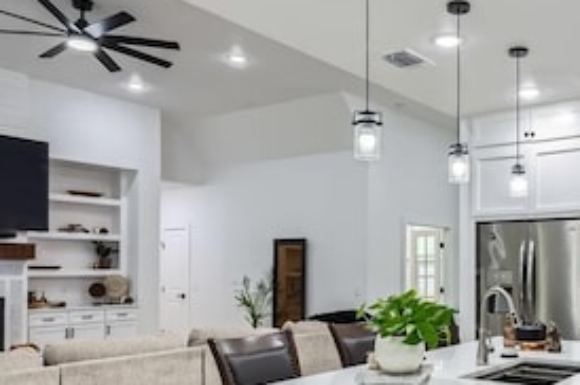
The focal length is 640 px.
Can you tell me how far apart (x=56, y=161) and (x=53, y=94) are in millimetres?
729

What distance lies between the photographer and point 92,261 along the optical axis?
820 cm

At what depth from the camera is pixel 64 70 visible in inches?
280

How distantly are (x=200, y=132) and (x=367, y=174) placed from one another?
295 cm

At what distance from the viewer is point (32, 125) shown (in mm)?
7496

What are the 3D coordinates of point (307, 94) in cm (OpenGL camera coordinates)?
(25, 105, -721)

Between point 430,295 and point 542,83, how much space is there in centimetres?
459

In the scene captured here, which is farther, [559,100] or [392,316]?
[559,100]

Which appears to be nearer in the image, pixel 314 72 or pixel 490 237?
pixel 490 237

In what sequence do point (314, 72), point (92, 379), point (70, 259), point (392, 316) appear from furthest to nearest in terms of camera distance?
point (70, 259) > point (314, 72) > point (92, 379) > point (392, 316)

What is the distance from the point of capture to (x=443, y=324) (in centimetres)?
239

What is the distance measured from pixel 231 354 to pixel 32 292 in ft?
18.2

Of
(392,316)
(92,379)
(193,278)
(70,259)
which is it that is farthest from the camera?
(193,278)

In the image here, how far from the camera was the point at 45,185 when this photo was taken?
7.30 m

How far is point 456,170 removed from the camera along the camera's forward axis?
12.2 ft

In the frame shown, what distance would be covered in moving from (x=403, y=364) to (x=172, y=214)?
8.49 metres

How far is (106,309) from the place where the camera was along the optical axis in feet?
25.3

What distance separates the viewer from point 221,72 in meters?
6.58

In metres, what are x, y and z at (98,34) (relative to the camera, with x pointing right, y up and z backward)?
(-1.23, 1.05, -4.87)

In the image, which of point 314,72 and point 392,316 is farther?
point 314,72

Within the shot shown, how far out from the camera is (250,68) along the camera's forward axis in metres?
6.38

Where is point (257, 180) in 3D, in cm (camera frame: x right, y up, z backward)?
(-39, 14, -929)

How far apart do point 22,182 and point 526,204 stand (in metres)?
4.99
